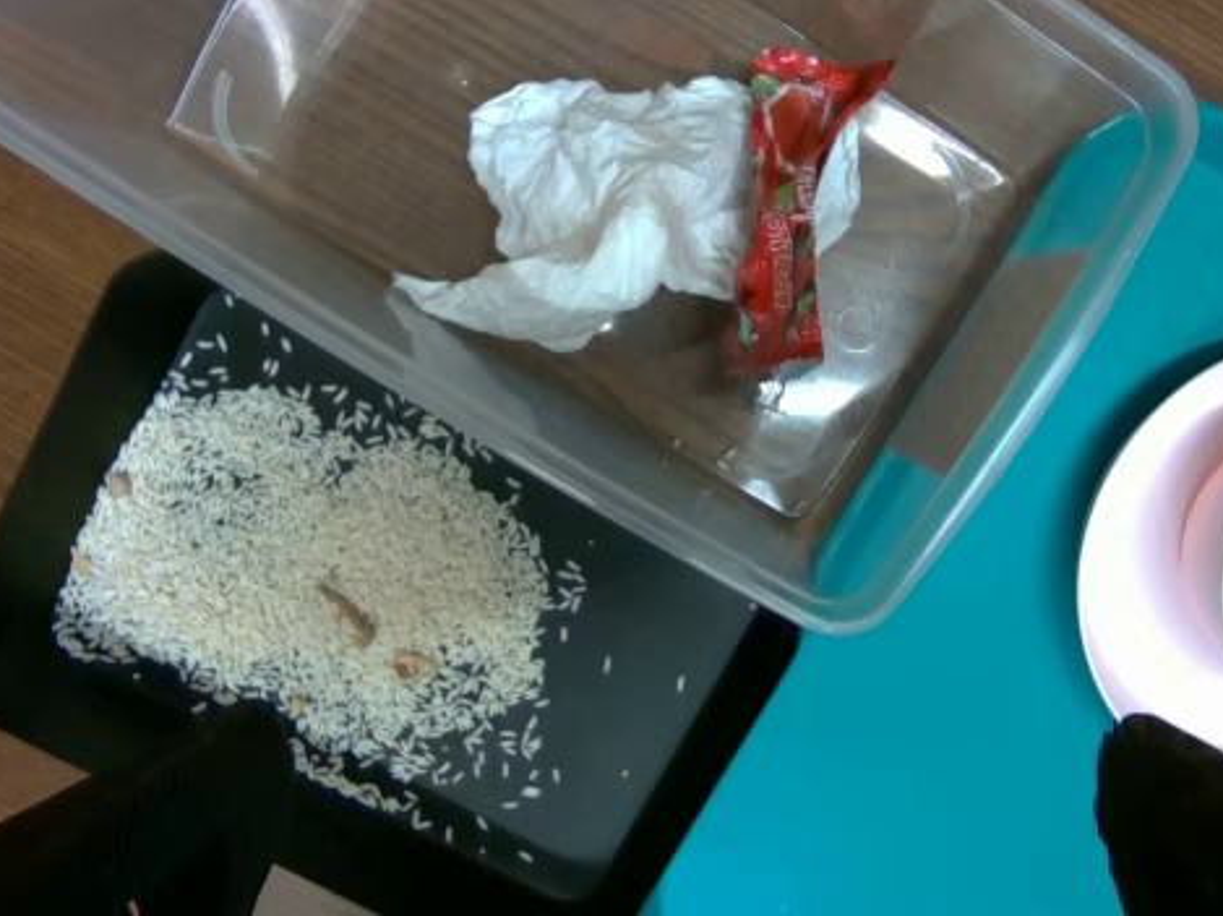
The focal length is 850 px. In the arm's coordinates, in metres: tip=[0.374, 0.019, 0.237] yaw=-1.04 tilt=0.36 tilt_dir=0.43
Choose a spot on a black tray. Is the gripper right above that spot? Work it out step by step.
Black tray: at (663, 619)
Going straight down, the gripper lands at: (675, 508)
Error right in the image ~ -0.004 m
Error up in the image ~ -0.059 m
Image right, in the arm's axes = (cos(yaw), sin(yaw)) = (cos(-1.04), sin(-1.04)) = (0.506, -0.862)
Image up, in the arm's axes = (-sin(yaw), cos(yaw)) = (0.862, 0.506)
Move = error right * image right + error up * image up = -0.004 * (0.506, -0.862) + (-0.059) * (0.862, 0.506) = (-0.053, -0.026) m
Goal = tip + move = (0.374, 0.019) + (-0.053, -0.026) = (0.321, -0.007) m
Length of the move = sqrt((-0.053)**2 + (-0.026)**2) = 0.059 m
Lined up (within 0.02 m)? 0.059 >= 0.02, so no
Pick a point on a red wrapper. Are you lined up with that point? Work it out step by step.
Red wrapper: at (814, 92)
Going straight down, the gripper lands at: (675, 508)
Error right in the image ~ 0.048 m
Error up in the image ~ 0.140 m
Image right, in the arm's axes = (cos(yaw), sin(yaw)) = (cos(-1.04), sin(-1.04)) = (0.506, -0.862)
Image up, in the arm's axes = (-sin(yaw), cos(yaw)) = (0.862, 0.506)
Move = error right * image right + error up * image up = 0.048 * (0.506, -0.862) + 0.140 * (0.862, 0.506) = (0.145, 0.029) m
Goal = tip + move = (0.374, 0.019) + (0.145, 0.029) = (0.519, 0.048) m
Length of the move = sqrt(0.145**2 + 0.029**2) = 0.148 m
Lined up (within 0.02 m)? 0.148 >= 0.02, so no
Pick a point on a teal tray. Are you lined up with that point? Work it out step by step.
Teal tray: at (900, 799)
Going straight down, the gripper lands at: (675, 508)
Error right in the image ~ 0.097 m
Error up in the image ~ -0.137 m
Image right, in the arm's axes = (cos(yaw), sin(yaw)) = (cos(-1.04), sin(-1.04)) = (0.506, -0.862)
Image up, in the arm's axes = (-sin(yaw), cos(yaw)) = (0.862, 0.506)
Move = error right * image right + error up * image up = 0.097 * (0.506, -0.862) + (-0.137) * (0.862, 0.506) = (-0.069, -0.153) m
Goal = tip + move = (0.374, 0.019) + (-0.069, -0.153) = (0.305, -0.134) m
Length of the move = sqrt((-0.069)**2 + (-0.153)**2) = 0.168 m
Lined up (within 0.02 m)? 0.168 >= 0.02, so no
